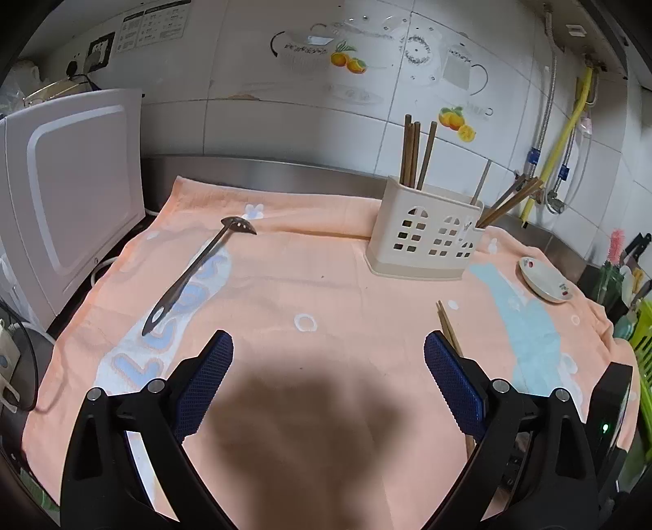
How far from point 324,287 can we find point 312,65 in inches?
14.46

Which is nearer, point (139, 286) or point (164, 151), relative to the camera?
point (139, 286)

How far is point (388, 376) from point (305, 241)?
256 millimetres

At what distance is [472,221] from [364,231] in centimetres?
19.6

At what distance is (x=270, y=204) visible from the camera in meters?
0.43

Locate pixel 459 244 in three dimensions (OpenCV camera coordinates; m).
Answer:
(0.213, -0.031, 0.369)

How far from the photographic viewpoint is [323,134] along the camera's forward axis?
0.41m

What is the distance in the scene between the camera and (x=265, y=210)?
1.422 feet

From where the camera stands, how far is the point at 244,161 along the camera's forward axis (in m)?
0.40

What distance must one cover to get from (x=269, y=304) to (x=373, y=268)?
17.7cm

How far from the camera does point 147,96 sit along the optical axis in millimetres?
302

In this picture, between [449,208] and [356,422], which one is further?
[449,208]

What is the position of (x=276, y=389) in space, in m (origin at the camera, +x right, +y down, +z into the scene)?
(-0.046, 0.110, 0.197)

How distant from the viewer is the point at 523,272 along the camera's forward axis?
1.534ft

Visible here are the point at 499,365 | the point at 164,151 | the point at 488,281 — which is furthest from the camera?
the point at 488,281

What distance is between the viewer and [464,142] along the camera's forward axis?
16.64 inches

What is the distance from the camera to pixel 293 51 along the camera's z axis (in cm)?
30.9

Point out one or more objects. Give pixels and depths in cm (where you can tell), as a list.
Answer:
- holder [424,232]: 34.5 cm
- metal slotted spoon [196,269]: 28.9 cm
- loose chopsticks [448,330]
- small white dish [548,279]
- white appliance [69,184]
